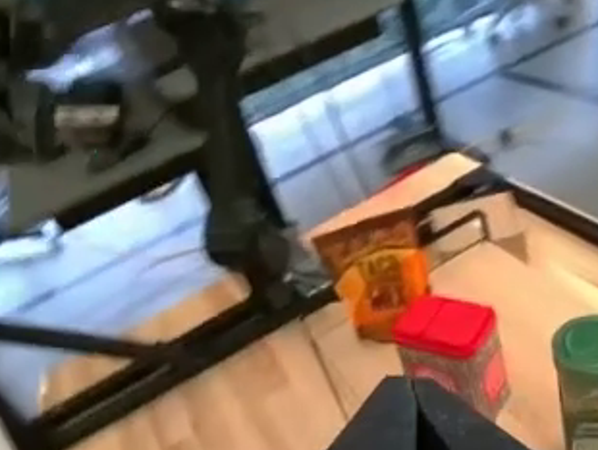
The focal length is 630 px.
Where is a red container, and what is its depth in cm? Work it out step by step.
Position in the image: (446, 335)
Edges: (402, 316), (504, 371)
Apparent span = sqrt((504 - 402)^2 + (371 - 316)^2) = 116 px
True span: about 8.0 cm
Distance = focal length * true span / apparent span = 630 * 8.0 / 116 = 43.4 cm
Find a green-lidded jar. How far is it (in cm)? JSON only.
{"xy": [597, 338], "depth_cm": 33.4}
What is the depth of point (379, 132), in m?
3.159
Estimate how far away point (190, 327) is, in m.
0.906
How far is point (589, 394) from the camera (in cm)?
33.0
